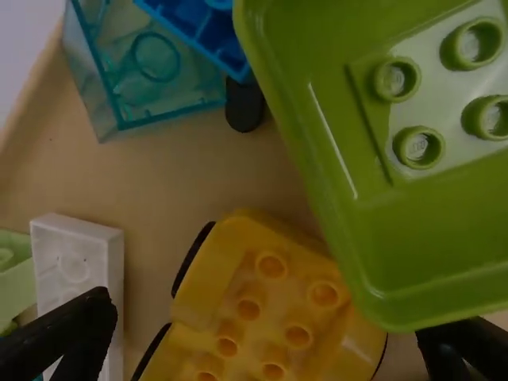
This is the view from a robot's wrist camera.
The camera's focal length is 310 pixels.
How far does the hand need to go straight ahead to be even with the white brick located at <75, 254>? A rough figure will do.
2 centimetres.
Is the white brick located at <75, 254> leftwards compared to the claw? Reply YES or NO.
YES
